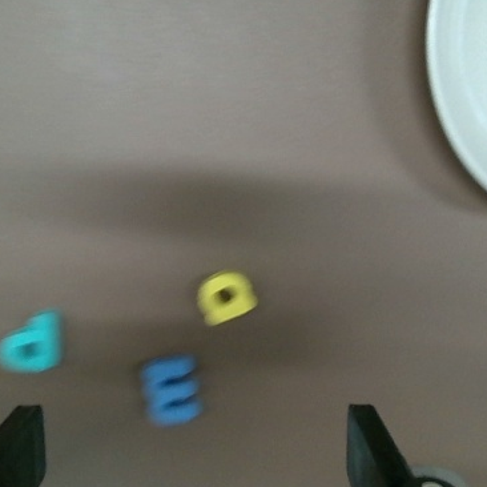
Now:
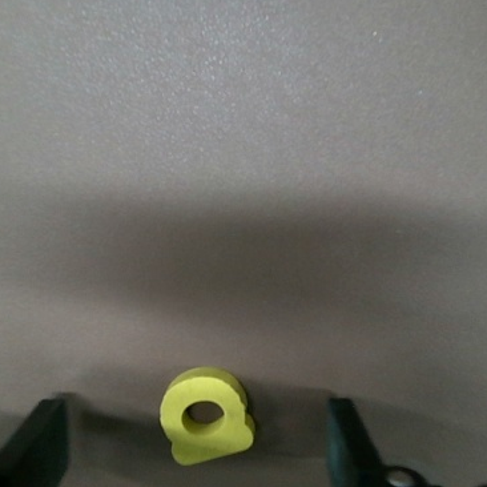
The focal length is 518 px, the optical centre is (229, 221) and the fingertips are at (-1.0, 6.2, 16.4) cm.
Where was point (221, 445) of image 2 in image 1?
[237, 310]
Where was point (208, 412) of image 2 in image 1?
[228, 292]
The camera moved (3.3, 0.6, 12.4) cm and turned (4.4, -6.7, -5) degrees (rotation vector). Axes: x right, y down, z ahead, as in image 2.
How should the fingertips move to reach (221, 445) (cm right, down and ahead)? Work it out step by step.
In image 1: (237, 310)
Lens distortion: small
Corrected for the turn = (237, 310) rotated by (-4.4, 6.7, 5) degrees = (289, 356)
Disparity in y = 356 - 445 = -89 px
Pixels from centre = 356 - 221 = 135 px
Depth = (focal length * move down - pixels from centre * move ahead) / disparity = (518 * 0.6 - 135 * 12.4) / (-89) = (310.8 - 1674) / (-89) = -1363.2 / (-89) = 15.3 cm
Right of the camera = (x - centre x) * depth / focal length = (221 - 229) * 15.3 / 518 = -0.2 cm
Down from the camera = (y - centre y) * depth / focal length = (445 - 221) * 15.3 / 518 = 6.6 cm
From the fingertips = (right, down, depth) - fingertips = (-0.2, 6.6, 15.3) - (-1.0, 6.2, 16.4) = (0.8, 0.4, -1.1) cm
Between the fingers? yes
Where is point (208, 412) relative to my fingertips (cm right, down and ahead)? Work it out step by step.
In image 1: (228, 292)
Lens distortion: small
Corrected for the turn = (228, 292) rotated by (-4.4, 6.7, 5) degrees = (281, 336)
Disparity in y = 336 - 412 = -76 px
Pixels from centre = 336 - 221 = 115 px
Depth = (focal length * move down - pixels from centre * move ahead) / disparity = (518 * 0.6 - 115 * 12.4) / (-76) = (310.8 - 1426) / (-76) = -1115.2 / (-76) = 14.7 cm
Right of the camera = (x - centre x) * depth / focal length = (208 - 229) * 14.7 / 518 = -0.6 cm
Down from the camera = (y - centre y) * depth / focal length = (412 - 221) * 14.7 / 518 = 5.4 cm
From the fingertips = (right, down, depth) - fingertips = (-0.6, 5.4, 14.7) - (-1.0, 6.2, 16.4) = (0.4, -0.8, -1.7) cm
Between the fingers? yes
